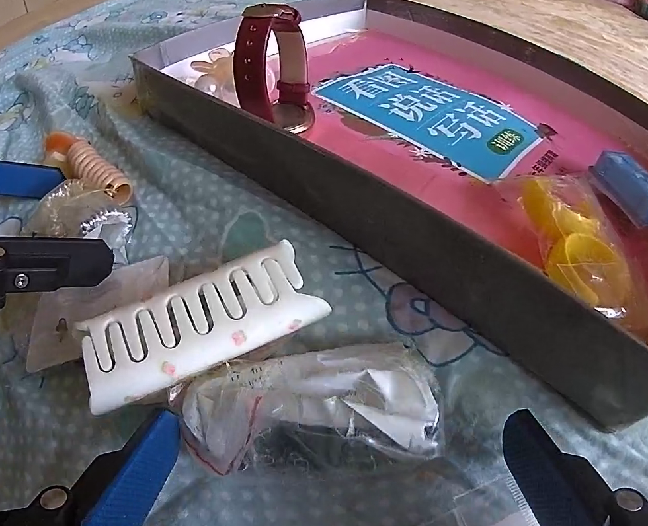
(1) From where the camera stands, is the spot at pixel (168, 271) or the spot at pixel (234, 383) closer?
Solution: The spot at pixel (234, 383).
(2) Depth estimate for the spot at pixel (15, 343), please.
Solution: About 133 millimetres.
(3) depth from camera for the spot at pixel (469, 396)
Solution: About 119 millimetres.
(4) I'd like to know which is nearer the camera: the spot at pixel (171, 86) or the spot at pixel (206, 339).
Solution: The spot at pixel (206, 339).
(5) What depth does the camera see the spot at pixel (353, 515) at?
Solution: About 99 millimetres.
